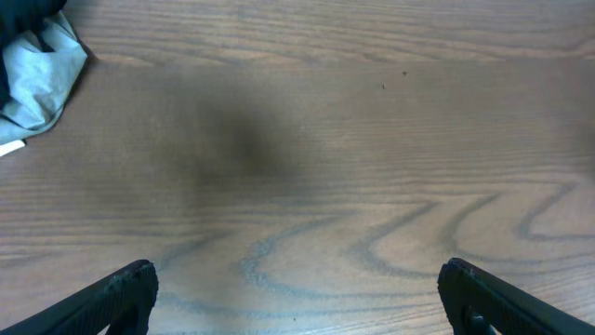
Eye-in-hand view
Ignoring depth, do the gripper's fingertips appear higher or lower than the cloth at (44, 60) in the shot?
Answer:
lower
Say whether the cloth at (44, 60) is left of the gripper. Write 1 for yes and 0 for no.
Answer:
1
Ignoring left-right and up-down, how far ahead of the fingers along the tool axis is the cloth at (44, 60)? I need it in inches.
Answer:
7.4in
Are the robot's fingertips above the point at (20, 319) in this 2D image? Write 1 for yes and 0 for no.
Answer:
1
